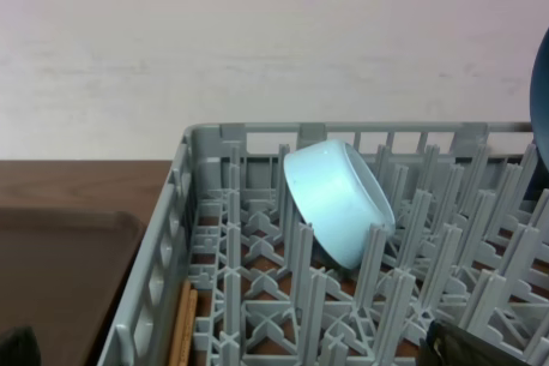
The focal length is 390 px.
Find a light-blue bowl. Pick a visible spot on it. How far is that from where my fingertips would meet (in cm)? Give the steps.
Where the fingertips would meet: at (221, 357), depth ~ 9.5 cm
Light-blue bowl: at (335, 186), depth ~ 29.6 cm
Ahead = object depth - fingertip depth = 29.6 - 9.5 = 20.1 cm
Right of the fingertips ~ 8.6 cm
Down from the fingertips ~ -5.6 cm
Straight-line distance = sqrt(ahead**2 + right**2 + down**2) = sqrt(20.1**2 + 8.6**2 + (-5.6)**2) = 22.6 cm
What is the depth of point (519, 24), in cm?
50.4
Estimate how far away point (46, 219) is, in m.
0.462
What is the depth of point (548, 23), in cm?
50.2
